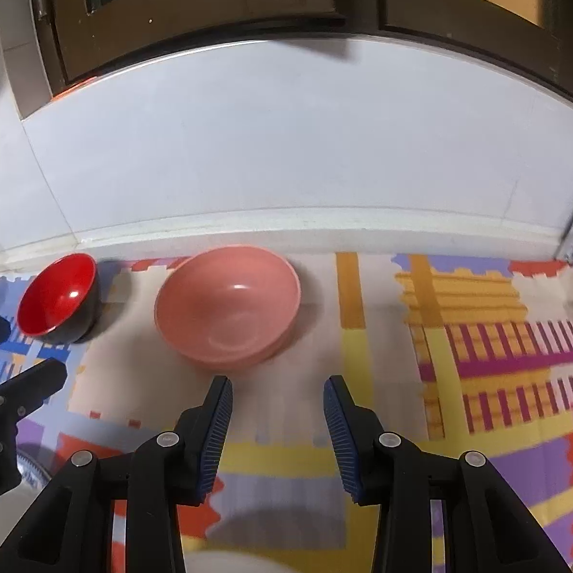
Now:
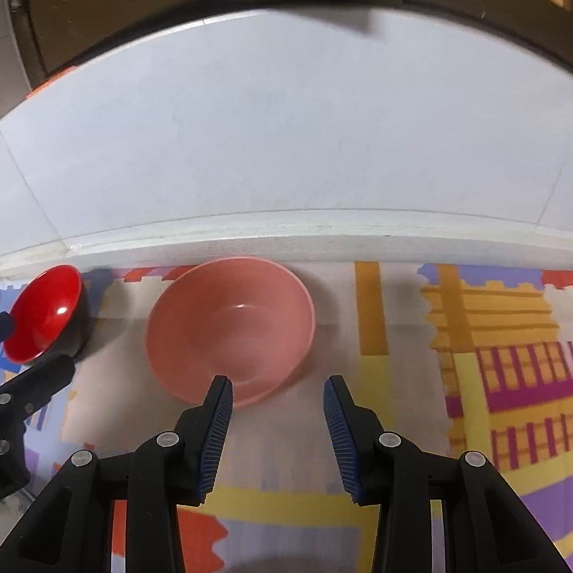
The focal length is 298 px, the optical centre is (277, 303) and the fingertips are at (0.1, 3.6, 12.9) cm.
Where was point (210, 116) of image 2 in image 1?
[212, 127]
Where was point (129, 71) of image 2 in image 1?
[144, 86]
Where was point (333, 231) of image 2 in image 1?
[317, 226]
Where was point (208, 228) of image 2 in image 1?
[208, 223]
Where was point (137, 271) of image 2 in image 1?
[144, 261]
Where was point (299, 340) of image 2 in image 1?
[288, 314]
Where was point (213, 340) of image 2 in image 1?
[214, 313]
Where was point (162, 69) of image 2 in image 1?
[173, 86]
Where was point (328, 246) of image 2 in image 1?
[313, 238]
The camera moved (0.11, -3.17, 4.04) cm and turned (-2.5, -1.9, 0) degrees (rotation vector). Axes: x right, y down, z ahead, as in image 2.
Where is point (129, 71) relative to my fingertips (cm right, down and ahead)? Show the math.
In image 1: (144, 86)
Lens distortion: too large to triangulate
Depth by eye ≈ 15.7 cm
Right of the camera ≈ -11.5 cm
Down from the camera ≈ -18.1 cm
From the fingertips = (right, down, depth) - fingertips = (-11.5, -18.1, 15.7) - (0.1, 3.6, 12.9) = (-11.6, -21.7, 2.8) cm
Would the fingertips close on that exact spot? no
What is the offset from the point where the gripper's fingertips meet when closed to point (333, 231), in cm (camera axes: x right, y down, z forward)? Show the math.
In image 1: (317, 226)
Lens distortion: too large to triangulate
Depth by eye ≈ 27.3 cm
Right of the camera ≈ 5.3 cm
Down from the camera ≈ -6.8 cm
From the fingertips = (right, down, depth) - fingertips = (5.3, -6.8, 27.3) - (0.1, 3.6, 12.9) = (5.2, -10.4, 14.4) cm
Would the fingertips close on that exact spot? no
